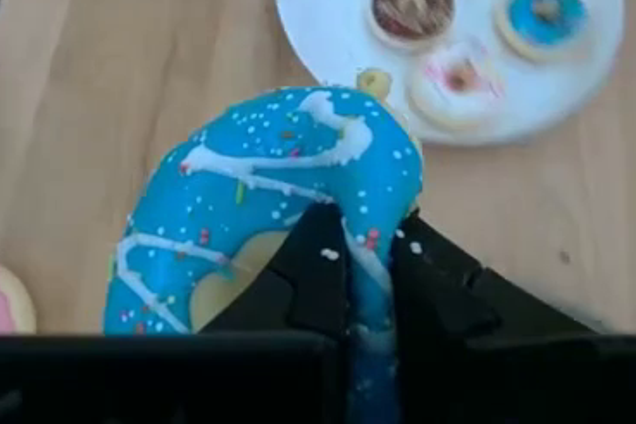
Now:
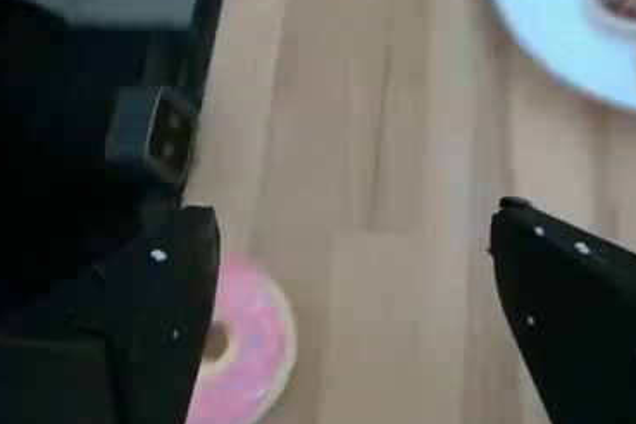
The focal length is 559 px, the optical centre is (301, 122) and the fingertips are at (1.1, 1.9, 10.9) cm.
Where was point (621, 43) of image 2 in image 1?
[393, 60]
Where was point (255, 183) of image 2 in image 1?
[17, 172]
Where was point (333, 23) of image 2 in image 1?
[123, 8]
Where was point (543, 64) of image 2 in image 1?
[311, 76]
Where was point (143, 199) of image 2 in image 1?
out of view
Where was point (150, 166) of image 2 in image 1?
out of view
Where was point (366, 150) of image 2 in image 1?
[136, 147]
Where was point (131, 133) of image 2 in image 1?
out of view
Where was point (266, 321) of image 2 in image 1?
out of view
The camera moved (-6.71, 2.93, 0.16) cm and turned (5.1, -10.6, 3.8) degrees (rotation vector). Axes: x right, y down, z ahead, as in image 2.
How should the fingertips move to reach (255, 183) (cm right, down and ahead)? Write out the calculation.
In image 1: (17, 172)
Lens distortion: small
Without the rotation = (17, 172) rotated by (-5.1, 10.6, -3.8) degrees = (140, 232)
Parallax in x = 140 - 255 = -115 px
Pixels from centre = 140 - 301 = -161 px
Depth = (focal length × move right - pixels from centre × move ahead) / parallax = (559 × (-6.71) - (-161) × 0.16) / (-115) = (-3750.89 - (-25.76)) / (-115) = -3725.13 / (-115) = 32.4 cm
Right of the camera = (x - centre x) × depth / focal length = (255 - 301) × 32.4 / 559 = -2.7 cm
Down from the camera = (y - centre y) × depth / focal length = (183 - 122) × 32.4 / 559 = 3.5 cm
From the fingertips = (right, down, depth) - fingertips = (-2.7, 3.5, 32.4) - (1.1, 1.9, 10.9) = (-3.8, 1.6, 21.5) cm
Between the fingers? no
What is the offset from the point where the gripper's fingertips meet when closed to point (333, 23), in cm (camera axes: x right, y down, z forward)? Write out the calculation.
In image 1: (123, 8)
Lens distortion: small
Without the rotation = (123, 8) rotated by (-5.1, 10.6, -3.8) degrees = (228, 71)
Parallax in x = 228 - 333 = -105 px
Pixels from centre = 228 - 301 = -73 px
Depth = (focal length × move right - pixels from centre × move ahead) / parallax = (559 × (-6.71) - (-73) × 0.16) / (-105) = (-3750.89 - (-11.68)) / (-105) = -3739.21 / (-105) = 35.6 cm
Right of the camera = (x - centre x) × depth / focal length = (333 - 301) × 35.6 / 559 = 2.0 cm
Down from the camera = (y - centre y) × depth / focal length = (23 - 122) × 35.6 / 559 = -6.3 cm
From the fingertips = (right, down, depth) - fingertips = (2.0, -6.3, 35.6) - (1.1, 1.9, 10.9) = (0.9, -8.2, 24.7) cm
Between the fingers? no
